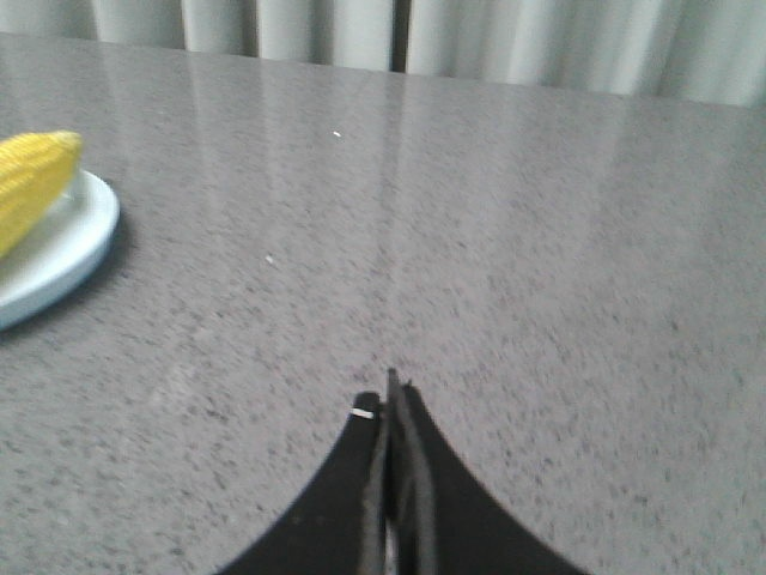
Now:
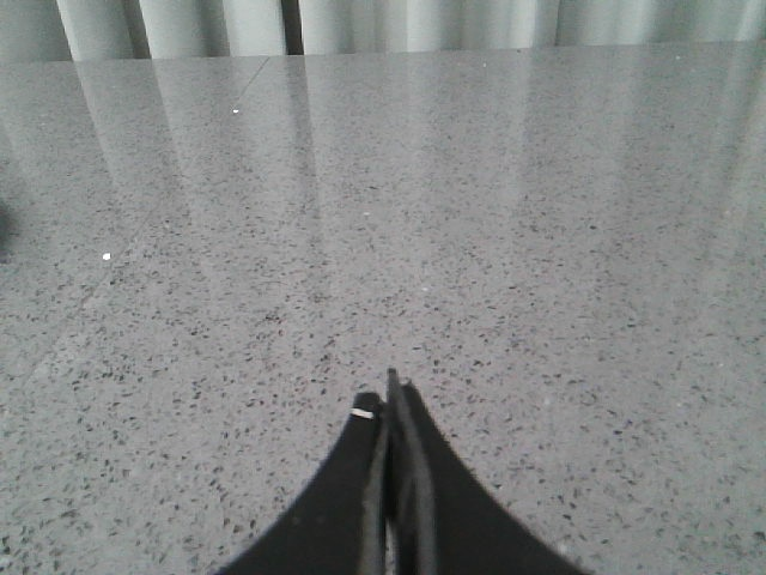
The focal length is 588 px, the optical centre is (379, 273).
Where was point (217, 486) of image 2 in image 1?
hidden
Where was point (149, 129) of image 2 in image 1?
[255, 144]
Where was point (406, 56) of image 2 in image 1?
[505, 89]
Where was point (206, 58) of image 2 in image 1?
[313, 65]
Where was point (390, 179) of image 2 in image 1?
[478, 237]
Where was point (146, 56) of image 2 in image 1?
[256, 55]
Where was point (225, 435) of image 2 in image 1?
hidden
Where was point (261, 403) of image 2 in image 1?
hidden
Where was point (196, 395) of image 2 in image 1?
[289, 450]
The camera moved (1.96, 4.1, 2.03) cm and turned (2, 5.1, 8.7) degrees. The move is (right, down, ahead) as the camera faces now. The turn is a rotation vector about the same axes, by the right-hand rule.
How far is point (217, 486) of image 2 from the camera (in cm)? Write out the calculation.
Match in image 1: hidden, so can't triangulate
Depth by eye ≈ 17.4 cm
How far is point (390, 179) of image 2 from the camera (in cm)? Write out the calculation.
Match in image 1: (478, 237)
Lens distortion: small
Corrected for the turn = (478, 237) rotated by (-2, -5.1, -8.7) degrees = (420, 247)
Disparity in y = 247 - 179 = 68 px
Pixels from centre = 247 - 273 = -26 px
Depth = (focal length · move down - pixels from centre · move ahead) / disparity = (588 · 4.1 - (-26) · 2.03) / 68 = (2410.8 - (-52.78)) / 68 = 2463.58 / 68 = 36.2 cm
